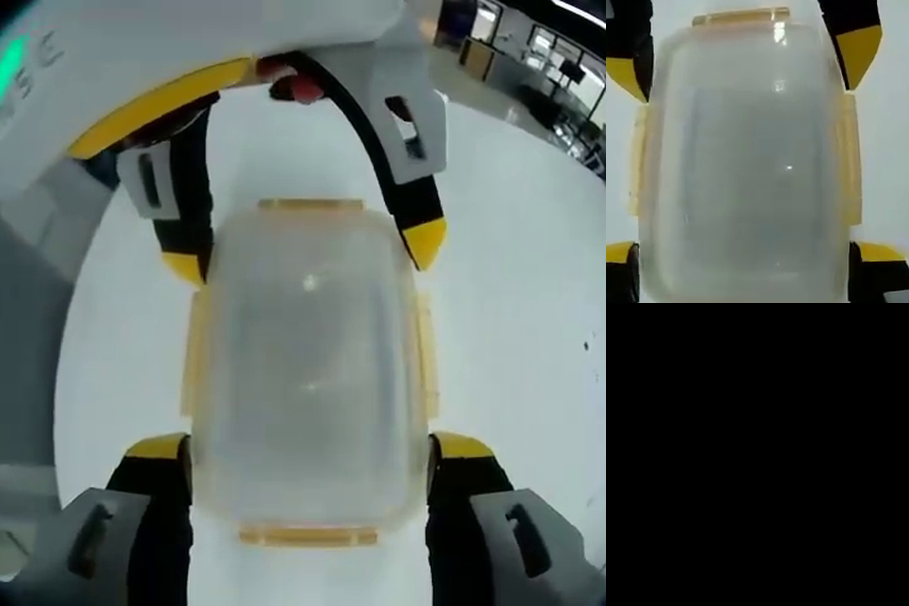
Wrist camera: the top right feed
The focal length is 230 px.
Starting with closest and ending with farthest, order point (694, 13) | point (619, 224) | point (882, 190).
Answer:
point (882, 190) → point (619, 224) → point (694, 13)

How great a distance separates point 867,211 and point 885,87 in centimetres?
10.9

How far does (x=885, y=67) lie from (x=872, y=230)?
0.145m

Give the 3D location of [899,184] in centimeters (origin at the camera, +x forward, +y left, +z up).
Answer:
(15.8, -11.6, -2.8)

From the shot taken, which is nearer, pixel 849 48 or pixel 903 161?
pixel 849 48

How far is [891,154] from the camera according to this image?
16.3cm

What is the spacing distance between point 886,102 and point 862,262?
5.76 inches

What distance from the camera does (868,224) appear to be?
156mm

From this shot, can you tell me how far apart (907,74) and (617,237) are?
325mm

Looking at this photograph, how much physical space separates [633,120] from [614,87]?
60mm

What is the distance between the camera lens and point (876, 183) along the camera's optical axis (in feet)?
0.528

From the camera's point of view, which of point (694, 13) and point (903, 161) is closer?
point (903, 161)

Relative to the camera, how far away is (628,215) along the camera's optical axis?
18.3cm

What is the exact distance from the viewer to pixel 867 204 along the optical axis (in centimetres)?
15.9

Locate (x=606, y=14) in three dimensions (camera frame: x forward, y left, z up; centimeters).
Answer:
(6.6, 6.4, 5.7)

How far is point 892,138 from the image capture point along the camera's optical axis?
0.541 feet

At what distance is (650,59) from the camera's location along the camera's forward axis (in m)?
0.102

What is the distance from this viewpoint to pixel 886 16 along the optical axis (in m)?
0.186

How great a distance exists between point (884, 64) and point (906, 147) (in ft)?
0.263

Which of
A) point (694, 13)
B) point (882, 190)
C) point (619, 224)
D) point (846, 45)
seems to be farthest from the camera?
point (694, 13)

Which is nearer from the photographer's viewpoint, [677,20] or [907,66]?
[907,66]

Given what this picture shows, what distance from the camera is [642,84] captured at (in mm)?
104

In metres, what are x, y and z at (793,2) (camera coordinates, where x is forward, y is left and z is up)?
(0.200, -0.039, 0.158)
